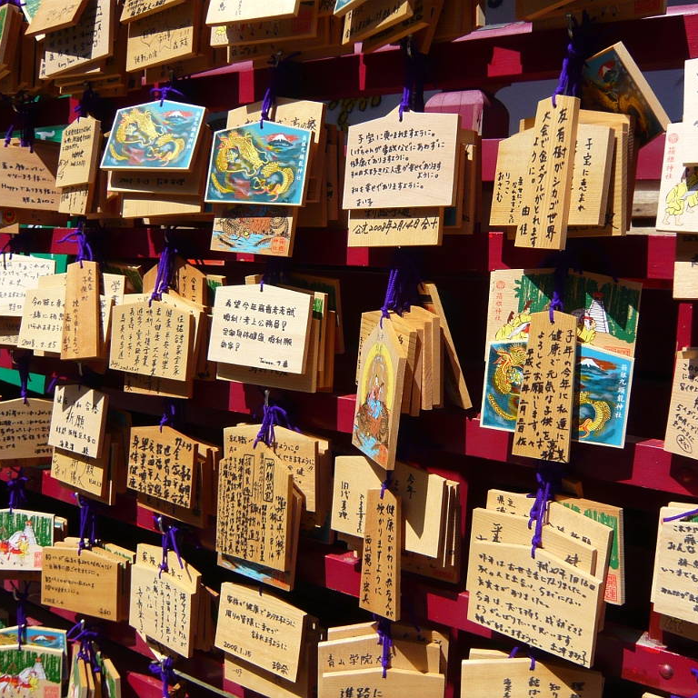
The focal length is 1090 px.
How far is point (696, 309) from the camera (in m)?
1.027
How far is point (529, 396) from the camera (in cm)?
105.1
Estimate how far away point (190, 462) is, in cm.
132.3
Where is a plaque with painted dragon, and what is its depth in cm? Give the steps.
Location: (259, 164)
Opposite edges: (209, 174), (308, 155)
Apparent size = sqrt((308 - 209)^2 + (174 - 155)^2) = 101 px
Physical size: about 11.0 cm
Distance = focal length * physical size / apparent size = 1090 * 11.0 / 101 = 118.7 cm
